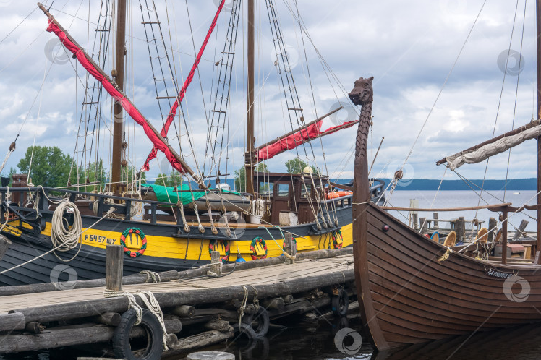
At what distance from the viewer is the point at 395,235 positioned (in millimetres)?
9472

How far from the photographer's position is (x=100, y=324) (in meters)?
8.00

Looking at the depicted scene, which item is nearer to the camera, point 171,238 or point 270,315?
point 270,315

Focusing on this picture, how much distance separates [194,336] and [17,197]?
7181 millimetres

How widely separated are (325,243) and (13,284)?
9.65 m

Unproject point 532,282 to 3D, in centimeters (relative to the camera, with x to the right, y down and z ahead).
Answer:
(546, 213, 1141)

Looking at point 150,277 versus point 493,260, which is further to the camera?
point 493,260

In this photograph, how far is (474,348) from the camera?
10.5 meters

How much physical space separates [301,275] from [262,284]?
5.57 feet

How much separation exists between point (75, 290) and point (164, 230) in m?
3.75

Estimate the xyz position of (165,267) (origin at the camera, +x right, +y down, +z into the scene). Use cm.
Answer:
(-250, 210, 1316)

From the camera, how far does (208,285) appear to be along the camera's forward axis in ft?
33.9

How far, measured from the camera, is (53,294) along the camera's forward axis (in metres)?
9.20

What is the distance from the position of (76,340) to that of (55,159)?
197 feet

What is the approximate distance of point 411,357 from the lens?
384 inches

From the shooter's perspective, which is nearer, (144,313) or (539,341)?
(144,313)

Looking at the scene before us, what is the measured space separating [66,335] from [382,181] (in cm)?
1933

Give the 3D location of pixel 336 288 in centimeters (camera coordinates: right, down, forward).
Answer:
(155, 253, 1285)

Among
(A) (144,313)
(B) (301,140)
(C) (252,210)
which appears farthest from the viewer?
(B) (301,140)

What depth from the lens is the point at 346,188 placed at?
1967cm

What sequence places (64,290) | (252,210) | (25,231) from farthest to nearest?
(252,210)
(25,231)
(64,290)

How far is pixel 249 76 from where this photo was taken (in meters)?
19.9

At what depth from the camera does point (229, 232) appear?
14262 mm
